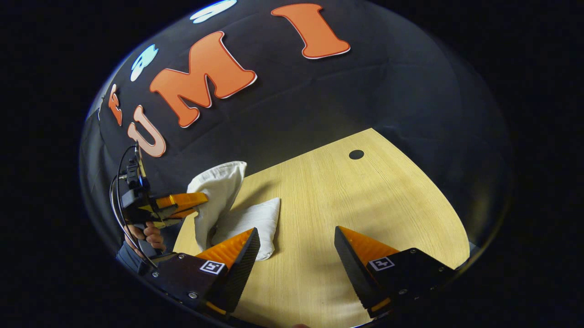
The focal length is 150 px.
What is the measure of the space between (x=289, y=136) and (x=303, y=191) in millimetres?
240

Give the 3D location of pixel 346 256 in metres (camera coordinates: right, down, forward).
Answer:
(0.045, 0.083, 0.094)

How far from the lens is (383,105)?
17.44 inches

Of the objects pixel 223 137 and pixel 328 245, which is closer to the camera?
pixel 328 245

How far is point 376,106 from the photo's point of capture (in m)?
0.447

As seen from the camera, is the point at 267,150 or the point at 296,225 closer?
the point at 296,225

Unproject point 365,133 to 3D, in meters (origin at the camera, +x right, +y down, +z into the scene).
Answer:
(0.298, -0.158, 0.531)

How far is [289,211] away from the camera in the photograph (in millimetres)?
421

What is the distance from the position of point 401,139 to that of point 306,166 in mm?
454

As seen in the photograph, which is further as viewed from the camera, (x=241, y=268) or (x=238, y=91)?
(x=238, y=91)

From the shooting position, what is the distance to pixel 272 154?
605 mm

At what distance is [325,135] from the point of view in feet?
1.824

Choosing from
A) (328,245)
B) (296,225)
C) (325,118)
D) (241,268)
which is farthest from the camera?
(325,118)

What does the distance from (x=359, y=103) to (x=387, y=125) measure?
18.9 centimetres

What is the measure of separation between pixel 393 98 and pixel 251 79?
0.524 metres

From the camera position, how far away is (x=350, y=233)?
0.388 feet

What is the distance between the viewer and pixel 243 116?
1.484ft

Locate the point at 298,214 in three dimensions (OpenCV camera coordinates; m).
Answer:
(0.016, 0.152, 0.395)

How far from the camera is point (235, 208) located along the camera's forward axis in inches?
21.60

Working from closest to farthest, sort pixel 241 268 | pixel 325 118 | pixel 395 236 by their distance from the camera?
pixel 241 268
pixel 395 236
pixel 325 118

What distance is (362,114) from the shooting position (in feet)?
1.574

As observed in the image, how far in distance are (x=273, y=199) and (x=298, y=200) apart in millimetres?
84

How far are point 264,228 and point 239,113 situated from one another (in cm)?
41.6
